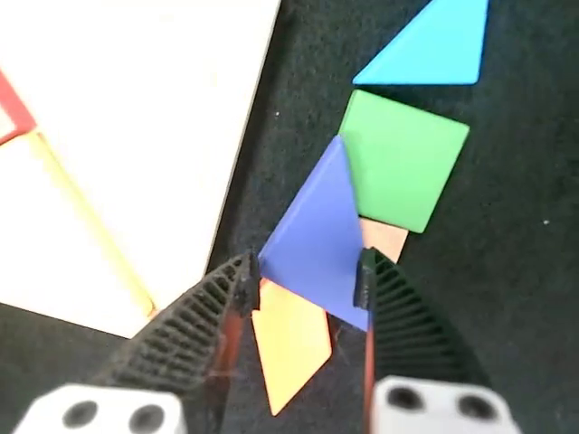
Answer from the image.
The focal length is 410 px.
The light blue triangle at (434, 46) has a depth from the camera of 115 mm.
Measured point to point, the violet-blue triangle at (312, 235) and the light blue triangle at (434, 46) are 64 mm apart.
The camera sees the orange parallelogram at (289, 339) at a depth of 140 mm.
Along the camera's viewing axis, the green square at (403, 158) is 127 mm out.
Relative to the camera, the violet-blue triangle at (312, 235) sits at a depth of 126 mm.
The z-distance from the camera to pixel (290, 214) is 124 mm.
